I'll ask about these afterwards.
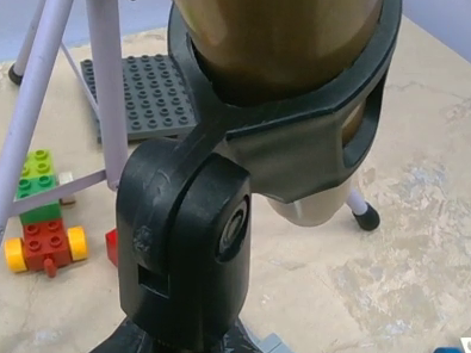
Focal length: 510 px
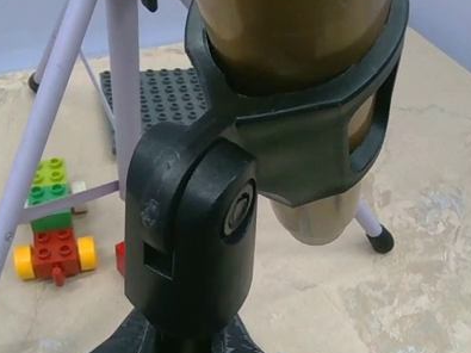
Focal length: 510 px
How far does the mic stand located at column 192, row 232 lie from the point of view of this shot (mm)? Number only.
83

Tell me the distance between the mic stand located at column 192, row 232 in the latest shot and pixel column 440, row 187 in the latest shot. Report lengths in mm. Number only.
509

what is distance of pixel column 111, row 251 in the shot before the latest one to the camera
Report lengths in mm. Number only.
407

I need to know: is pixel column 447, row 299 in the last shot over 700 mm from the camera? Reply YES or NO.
NO

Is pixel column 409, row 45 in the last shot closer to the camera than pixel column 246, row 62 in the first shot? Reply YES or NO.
NO

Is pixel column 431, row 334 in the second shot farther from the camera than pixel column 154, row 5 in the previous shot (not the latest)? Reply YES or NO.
NO

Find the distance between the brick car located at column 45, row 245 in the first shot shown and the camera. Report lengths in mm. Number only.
391

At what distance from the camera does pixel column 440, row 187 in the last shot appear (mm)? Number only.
541

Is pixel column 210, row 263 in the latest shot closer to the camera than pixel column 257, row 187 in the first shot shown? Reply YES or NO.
YES

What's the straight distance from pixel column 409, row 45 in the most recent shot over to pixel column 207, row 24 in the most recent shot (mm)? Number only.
729

